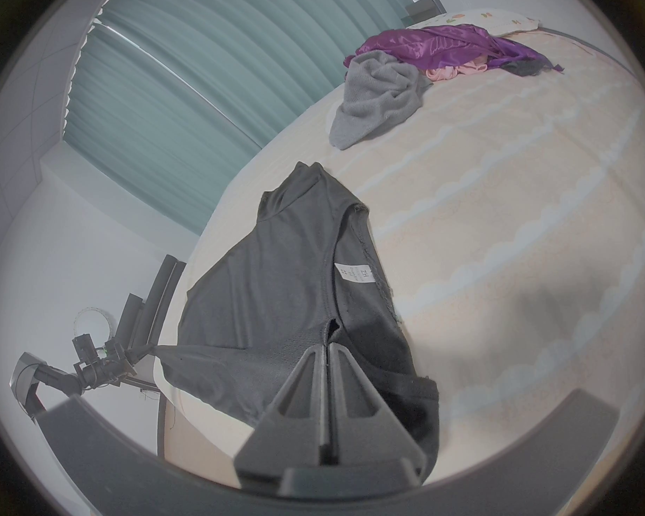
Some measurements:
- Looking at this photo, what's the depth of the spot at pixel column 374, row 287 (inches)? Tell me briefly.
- Roughly 5.5 inches.
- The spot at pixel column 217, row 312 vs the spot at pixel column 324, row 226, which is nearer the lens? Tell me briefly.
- The spot at pixel column 324, row 226.
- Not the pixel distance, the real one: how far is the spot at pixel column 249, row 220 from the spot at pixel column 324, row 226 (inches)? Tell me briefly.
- Close to 11.6 inches.
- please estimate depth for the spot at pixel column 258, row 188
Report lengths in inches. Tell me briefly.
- About 21.7 inches from the camera.
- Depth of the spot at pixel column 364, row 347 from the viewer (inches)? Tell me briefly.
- It's roughly 4.7 inches from the lens.
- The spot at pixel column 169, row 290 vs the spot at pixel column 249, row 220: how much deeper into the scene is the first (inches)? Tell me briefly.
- Close to 51.1 inches.
